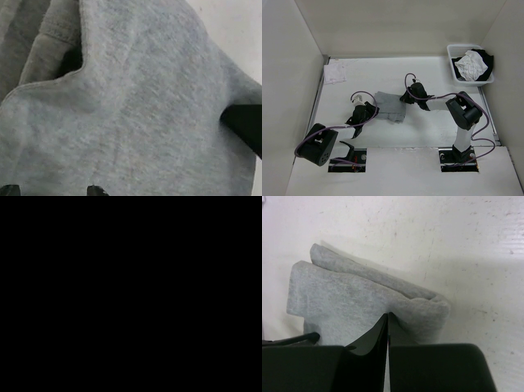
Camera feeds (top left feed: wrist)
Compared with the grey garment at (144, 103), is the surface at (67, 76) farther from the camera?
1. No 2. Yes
1
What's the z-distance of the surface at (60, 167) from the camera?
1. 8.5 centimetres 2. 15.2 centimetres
2
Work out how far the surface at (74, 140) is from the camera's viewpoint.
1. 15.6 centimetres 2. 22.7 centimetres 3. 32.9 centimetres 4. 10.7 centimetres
1
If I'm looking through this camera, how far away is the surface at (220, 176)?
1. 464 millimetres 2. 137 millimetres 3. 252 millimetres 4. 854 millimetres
3
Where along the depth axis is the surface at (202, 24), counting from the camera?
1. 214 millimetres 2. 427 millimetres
1
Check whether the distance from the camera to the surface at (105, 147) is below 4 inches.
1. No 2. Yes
1
